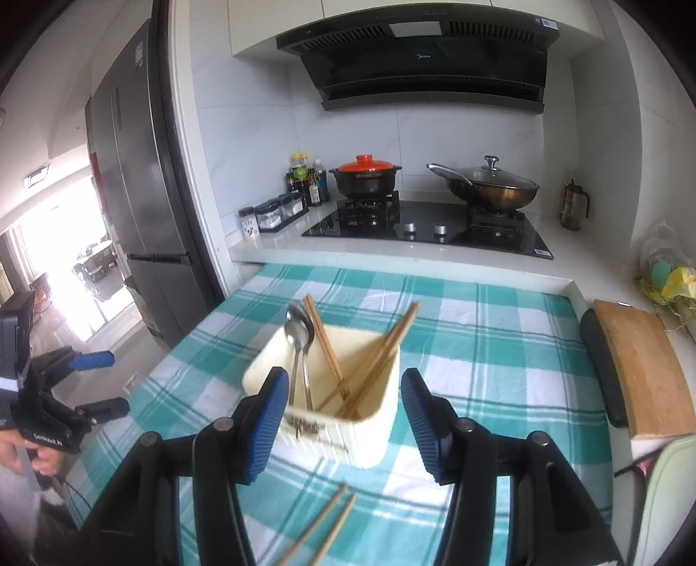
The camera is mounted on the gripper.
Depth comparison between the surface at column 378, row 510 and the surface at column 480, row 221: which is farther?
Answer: The surface at column 480, row 221
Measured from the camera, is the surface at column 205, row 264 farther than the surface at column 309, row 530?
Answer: Yes
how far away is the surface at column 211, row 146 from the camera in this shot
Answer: 68 centimeters
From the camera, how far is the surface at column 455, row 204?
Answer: 96 centimeters
